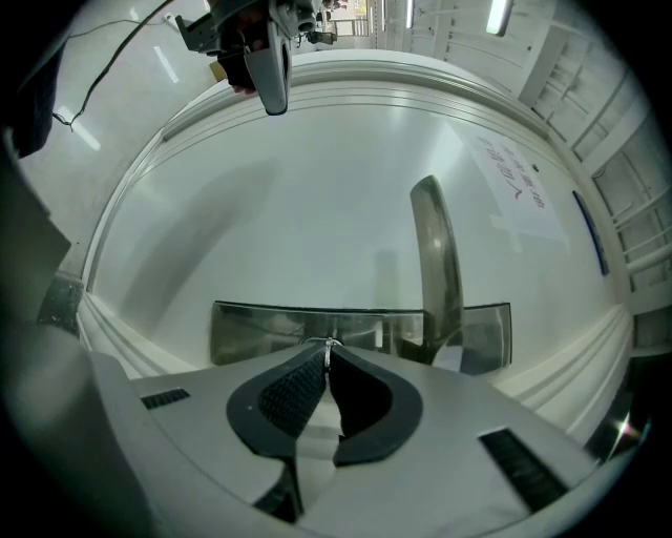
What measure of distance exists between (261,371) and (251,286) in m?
0.11

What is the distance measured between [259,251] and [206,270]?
0.08 metres

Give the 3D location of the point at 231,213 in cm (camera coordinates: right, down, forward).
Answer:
(-14.4, -7.4, 19.0)

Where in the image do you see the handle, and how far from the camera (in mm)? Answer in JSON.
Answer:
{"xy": [436, 263], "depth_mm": 84}

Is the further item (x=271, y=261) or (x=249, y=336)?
(x=271, y=261)

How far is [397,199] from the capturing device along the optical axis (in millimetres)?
174

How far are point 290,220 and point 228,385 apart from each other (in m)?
0.17

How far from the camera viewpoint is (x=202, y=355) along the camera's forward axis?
135 mm

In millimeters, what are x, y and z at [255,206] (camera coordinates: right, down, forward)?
(-106, -81, 189)

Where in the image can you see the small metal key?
[328, 342]

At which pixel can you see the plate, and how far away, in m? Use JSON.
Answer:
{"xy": [252, 331], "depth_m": 0.137}

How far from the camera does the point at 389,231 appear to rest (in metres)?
0.16

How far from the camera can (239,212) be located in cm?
18.9

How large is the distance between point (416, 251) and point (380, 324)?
0.08 m

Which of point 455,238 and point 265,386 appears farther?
point 455,238

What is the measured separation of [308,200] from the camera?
18.4 centimetres

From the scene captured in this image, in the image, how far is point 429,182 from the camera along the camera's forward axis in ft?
0.30

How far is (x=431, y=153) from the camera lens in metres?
0.20

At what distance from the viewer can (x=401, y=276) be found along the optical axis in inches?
5.81

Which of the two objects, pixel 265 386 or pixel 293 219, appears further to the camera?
pixel 293 219
